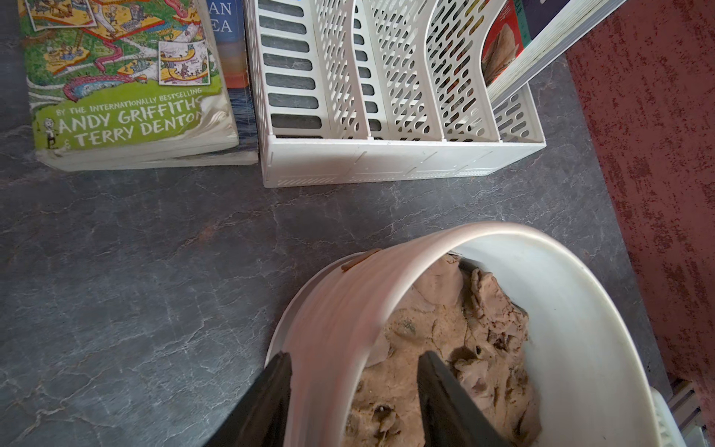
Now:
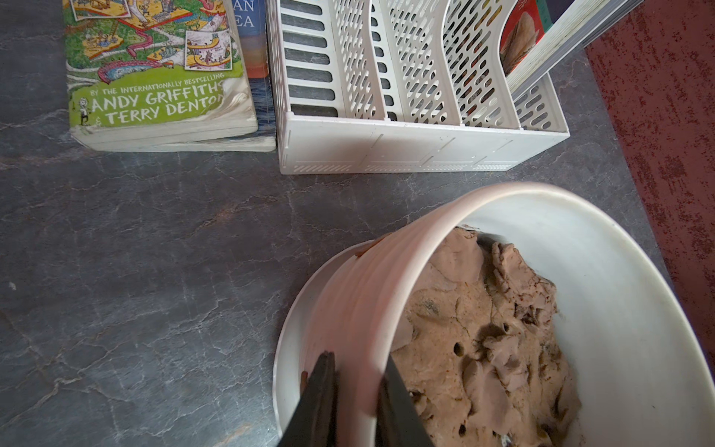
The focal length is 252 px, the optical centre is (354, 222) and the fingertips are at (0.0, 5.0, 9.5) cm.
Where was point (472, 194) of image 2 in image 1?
[455, 230]
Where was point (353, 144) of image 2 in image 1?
[336, 160]
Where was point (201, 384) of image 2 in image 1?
[190, 404]
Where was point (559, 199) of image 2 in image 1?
[535, 241]
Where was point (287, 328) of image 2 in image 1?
[275, 343]
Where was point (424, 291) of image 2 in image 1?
[404, 311]
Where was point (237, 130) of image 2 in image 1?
[217, 146]
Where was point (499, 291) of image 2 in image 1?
[474, 316]
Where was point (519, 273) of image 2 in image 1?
[495, 301]
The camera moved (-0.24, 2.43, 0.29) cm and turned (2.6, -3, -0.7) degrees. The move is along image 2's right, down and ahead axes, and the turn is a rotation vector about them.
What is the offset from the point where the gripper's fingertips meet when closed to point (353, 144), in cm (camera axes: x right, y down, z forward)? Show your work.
Match in image 1: (336, 160)
Lens distortion: small
With the camera's turn undone = (336, 160) rotated by (-2.6, 3, 0.7) degrees = (350, 172)
Disparity in y = 172 - 144 = 28 px
Pixels from centre = 172 - 222 = -50 px
Depth = (focal length * move down - pixels from centre * move ahead) / disparity = (252 * 2.43 - (-50) * 0.29) / 28 = (612.36 - (-14.5)) / 28 = 626.86 / 28 = 22.4 cm
Right of the camera ~ -0.1 cm
Down from the camera ~ -6.5 cm
From the fingertips = (right, down, depth) - fingertips = (-0.1, -6.5, 22.4) - (0.0, 5.0, 9.5) = (-0.1, -11.5, 12.9) cm
Would closing now pinch that exact spot? no
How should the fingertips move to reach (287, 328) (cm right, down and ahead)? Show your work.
Match in image 1: (275, 343)
Lens distortion: small
With the camera's turn undone = (275, 343) rotated by (-2.6, 3, 0.7) degrees = (286, 355)
Disparity in y = 355 - 328 = 27 px
Pixels from centre = 355 - 222 = 133 px
Depth = (focal length * move down - pixels from centre * move ahead) / disparity = (252 * 2.43 - 133 * 0.29) / 27 = (612.36 - 38.57) / 27 = 573.79 / 27 = 21.3 cm
Right of the camera ~ -5.7 cm
Down from the camera ~ 8.4 cm
From the fingertips = (right, down, depth) - fingertips = (-5.7, 8.4, 21.3) - (0.0, 5.0, 9.5) = (-5.7, 3.4, 11.8) cm
Would closing now pinch that exact spot? no
